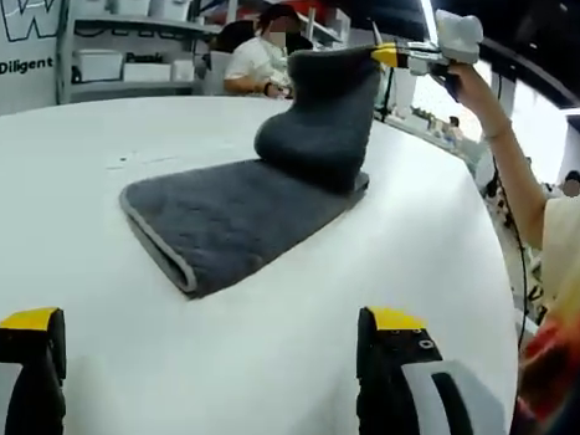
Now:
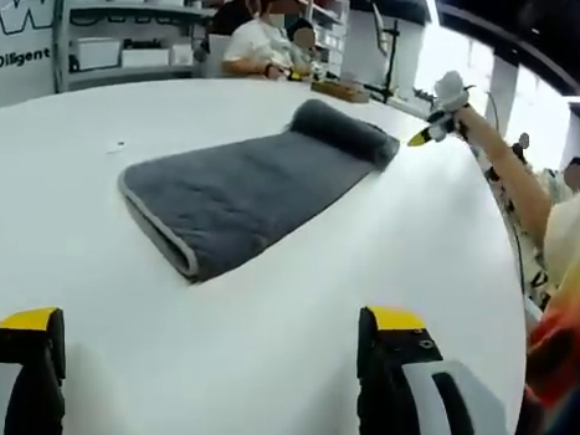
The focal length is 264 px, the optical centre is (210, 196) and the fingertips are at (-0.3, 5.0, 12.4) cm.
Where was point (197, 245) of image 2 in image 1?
[196, 263]
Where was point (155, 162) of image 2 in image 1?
[157, 180]
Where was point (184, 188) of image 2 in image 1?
[184, 207]
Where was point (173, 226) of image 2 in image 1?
[173, 244]
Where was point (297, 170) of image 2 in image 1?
[293, 192]
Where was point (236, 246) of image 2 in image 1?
[233, 264]
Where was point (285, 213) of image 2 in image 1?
[281, 233]
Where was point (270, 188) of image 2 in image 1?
[267, 208]
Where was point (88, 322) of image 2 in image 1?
[89, 332]
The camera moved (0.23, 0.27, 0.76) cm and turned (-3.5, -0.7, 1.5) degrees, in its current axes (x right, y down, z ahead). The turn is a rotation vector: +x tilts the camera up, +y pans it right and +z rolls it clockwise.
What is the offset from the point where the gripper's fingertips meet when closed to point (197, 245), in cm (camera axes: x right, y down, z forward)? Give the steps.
In image 1: (196, 263)
Lens distortion: small
Corrected for the turn = (196, 263) rotated by (3.5, 0.7, -1.5) degrees = (201, 246)
Parallax in x = 201 - 197 = 4 px, too small to triangulate
Estimated depth ≈ 18.3 cm
Right of the camera = (x - centre x) × depth / focal length = (197 - 210) × 18.3 / 264 = -0.9 cm
Down from the camera = (y - centre y) × depth / focal length = (245 - 196) × 18.3 / 264 = 3.4 cm
From the fingertips = (right, down, depth) - fingertips = (-0.9, 3.4, 18.3) - (-0.3, 5.0, 12.4) = (-0.6, -1.6, 5.9) cm
Is that point where the fingertips would close? no
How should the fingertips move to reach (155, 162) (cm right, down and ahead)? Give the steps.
In image 1: (157, 180)
Lens distortion: small
Corrected for the turn = (157, 180) rotated by (3.5, 0.7, -1.5) degrees = (159, 165)
Parallax in x = 159 - 155 = 4 px, too small to triangulate
Estimated depth ≈ 30.4 cm
Right of the camera = (x - centre x) × depth / focal length = (155 - 210) × 30.4 / 264 = -6.3 cm
Down from the camera = (y - centre y) × depth / focal length = (162 - 196) × 30.4 / 264 = -3.9 cm
From the fingertips = (right, down, depth) - fingertips = (-6.3, -3.9, 30.4) - (-0.3, 5.0, 12.4) = (-6.0, -8.9, 18.0) cm
Is that point where the fingertips would close? no
